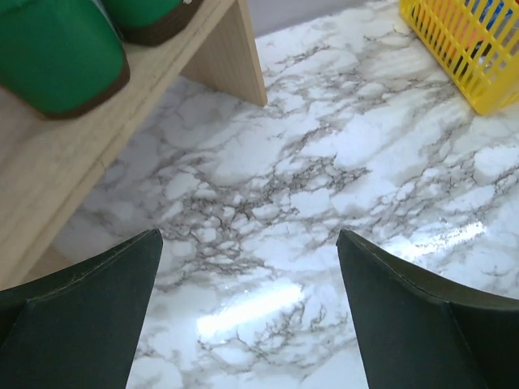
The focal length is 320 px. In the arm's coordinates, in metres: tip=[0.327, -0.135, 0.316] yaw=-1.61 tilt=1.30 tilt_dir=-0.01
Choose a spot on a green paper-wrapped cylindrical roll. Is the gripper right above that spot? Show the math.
Green paper-wrapped cylindrical roll: pixel (63, 64)
Going straight down, the gripper lands at: (288, 303)
Gap right in the picture ≈ -0.156 m
Gap up in the picture ≈ 0.158 m
Picture right, in the arm's axes = (cos(yaw), sin(yaw)) = (cos(-1.61), sin(-1.61)) = (-0.039, -0.999)
Picture up, in the arm's axes = (-sin(yaw), cos(yaw)) = (0.999, -0.039)
Move = gap right × picture right + gap up × picture up = -0.156 × (-0.039, -0.999) + 0.158 × (0.999, -0.039) = (0.164, 0.150) m
New position = tip + move = (0.327, -0.135) + (0.164, 0.150) = (0.491, 0.015) m
Length of the move = √(0.164² + 0.150²) = 0.222 m
Lined up (within 0.02 m)? 0.222 ≥ 0.02, so no
